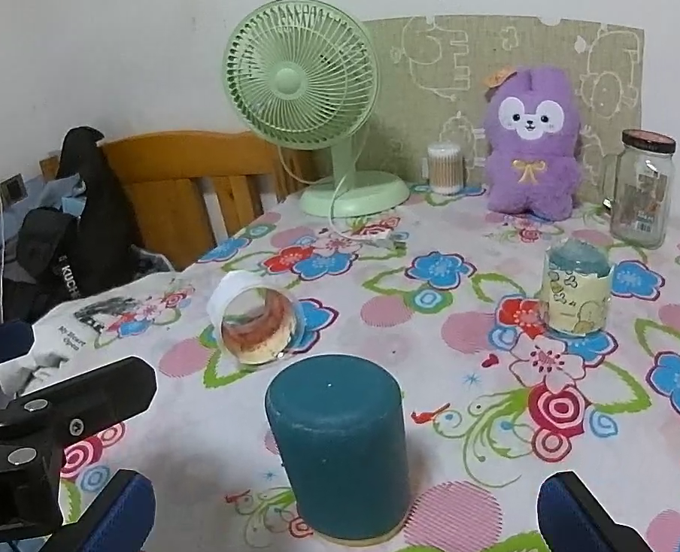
point (369, 524) camera distance (centimeters) = 22
depth margin the white cup at (254, 323) over the teal cup at (340, 447) (centimeters) = 27
range to point (234, 393) (centimeters) = 37
measured depth of point (416, 276) (centimeters) = 50
camera-to-point (536, 211) distance (centimeters) = 60
point (78, 112) distance from viewpoint (centimeters) = 111
nearer item, point (374, 6) vs point (652, 19) = point (652, 19)
true distance the white cup at (254, 323) to the teal cup at (340, 447) (centimeters) = 28
